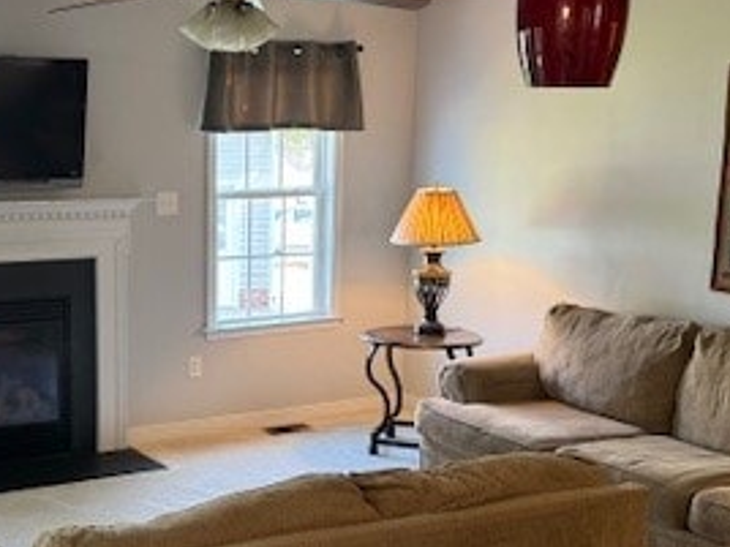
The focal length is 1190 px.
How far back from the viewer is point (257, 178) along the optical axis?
6448 millimetres

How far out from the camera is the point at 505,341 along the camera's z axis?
6508mm

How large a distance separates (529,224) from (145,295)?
2.00m

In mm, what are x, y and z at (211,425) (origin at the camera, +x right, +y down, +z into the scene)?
(-840, 833, 6415)

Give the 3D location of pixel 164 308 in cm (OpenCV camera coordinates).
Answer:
(-105, 18, 615)

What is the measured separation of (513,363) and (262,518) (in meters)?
3.13

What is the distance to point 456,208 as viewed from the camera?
620 centimetres

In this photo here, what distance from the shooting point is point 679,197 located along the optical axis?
18.1 ft

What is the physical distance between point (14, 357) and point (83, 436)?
572mm

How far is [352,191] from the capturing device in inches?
266

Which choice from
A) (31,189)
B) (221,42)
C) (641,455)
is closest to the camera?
(221,42)

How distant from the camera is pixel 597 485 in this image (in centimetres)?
318

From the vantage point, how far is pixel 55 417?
19.1 feet

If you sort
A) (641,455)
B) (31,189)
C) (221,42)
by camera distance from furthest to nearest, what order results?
1. (31,189)
2. (641,455)
3. (221,42)

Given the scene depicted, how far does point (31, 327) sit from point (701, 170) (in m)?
3.15

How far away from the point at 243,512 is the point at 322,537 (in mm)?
184

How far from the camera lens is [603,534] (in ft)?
10.2

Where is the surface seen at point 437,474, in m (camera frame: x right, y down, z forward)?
(0.17, 0.50, 3.00)

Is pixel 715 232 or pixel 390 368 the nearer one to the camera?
pixel 715 232

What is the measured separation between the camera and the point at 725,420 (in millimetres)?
4870

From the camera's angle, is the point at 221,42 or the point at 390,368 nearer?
the point at 221,42

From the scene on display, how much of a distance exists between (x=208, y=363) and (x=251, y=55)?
1646 mm
